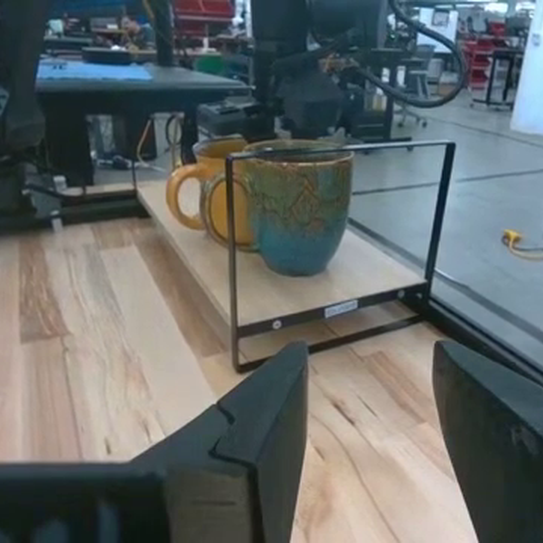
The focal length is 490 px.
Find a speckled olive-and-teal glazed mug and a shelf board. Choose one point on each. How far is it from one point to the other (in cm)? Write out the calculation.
Speckled olive-and-teal glazed mug: pixel (300, 183), depth: about 42.2 cm
Shelf board: pixel (364, 272), depth: about 49.9 cm
Difference across the image: about 9.7 cm
Depth difference = 49.9 - 42.2 = 7.7 cm
Total distance = sqrt(difference across the image^2 + depth difference^2) = sqrt(9.7^2 + 7.7^2) = 12.4 cm
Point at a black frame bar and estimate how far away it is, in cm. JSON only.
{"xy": [415, 294], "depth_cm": 49.0}
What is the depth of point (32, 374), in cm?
39.4
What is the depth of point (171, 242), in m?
0.550
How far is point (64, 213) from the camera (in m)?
0.684
